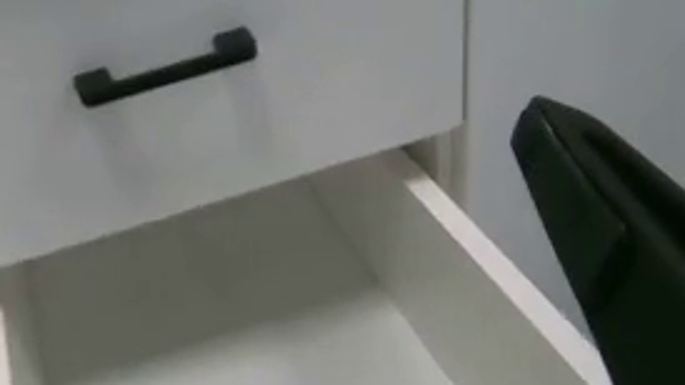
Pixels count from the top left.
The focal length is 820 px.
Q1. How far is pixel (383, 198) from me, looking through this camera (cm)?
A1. 63.1 centimeters

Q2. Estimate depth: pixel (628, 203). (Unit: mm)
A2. 118 millimeters

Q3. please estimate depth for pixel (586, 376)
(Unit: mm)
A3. 453 millimeters

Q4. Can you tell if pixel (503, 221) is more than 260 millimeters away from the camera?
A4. yes

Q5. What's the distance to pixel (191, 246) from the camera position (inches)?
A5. 28.9 inches

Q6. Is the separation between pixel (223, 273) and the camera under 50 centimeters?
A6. no

